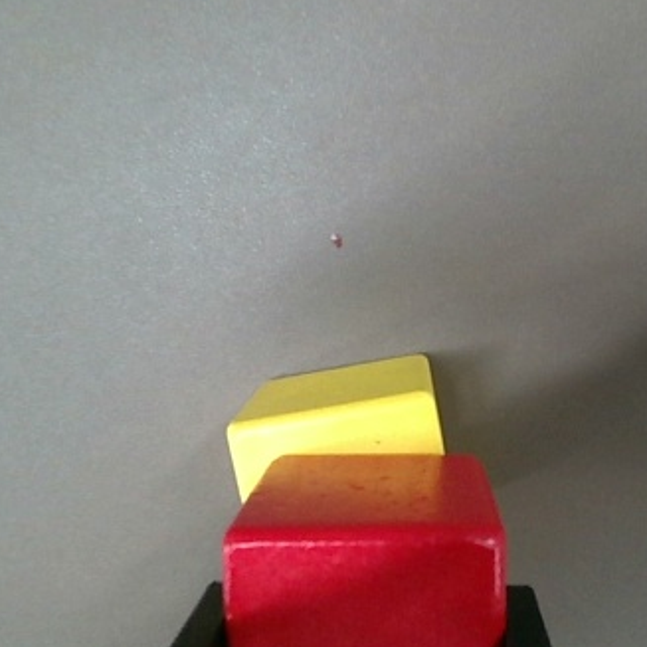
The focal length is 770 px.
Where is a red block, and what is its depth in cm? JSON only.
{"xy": [361, 558], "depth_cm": 13.0}
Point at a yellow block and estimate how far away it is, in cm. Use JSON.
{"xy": [369, 406], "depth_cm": 18.6}
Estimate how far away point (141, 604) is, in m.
0.235
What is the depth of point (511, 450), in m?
0.230
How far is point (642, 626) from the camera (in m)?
0.241
